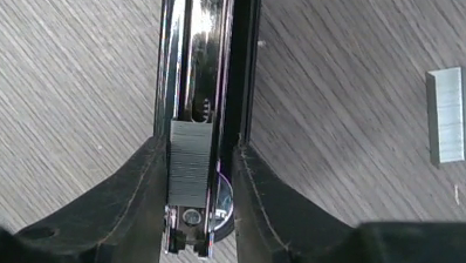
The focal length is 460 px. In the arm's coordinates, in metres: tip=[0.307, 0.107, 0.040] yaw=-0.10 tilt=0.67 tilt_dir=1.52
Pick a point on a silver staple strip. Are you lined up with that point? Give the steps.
Silver staple strip: at (187, 164)
Where the gripper would land if lowered straight down: (198, 150)
Offset right in the image ~ -0.003 m
Offset up in the image ~ -0.004 m
Image right, in the arm's axes = (cos(yaw), sin(yaw)) = (cos(-0.10), sin(-0.10)) = (0.995, -0.100)
Image up, in the arm's axes = (-sin(yaw), cos(yaw)) = (0.100, 0.995)
Move = offset right * image right + offset up * image up = -0.003 * (0.995, -0.100) + (-0.004) * (0.100, 0.995) = (-0.003, -0.004) m
Goal = tip + move = (0.307, 0.107) + (-0.003, -0.004) = (0.304, 0.103) m
Distance to move = sqrt((-0.003)**2 + (-0.004)**2) = 0.005 m
Lined up (within 0.02 m)? 0.005 < 0.02, so yes
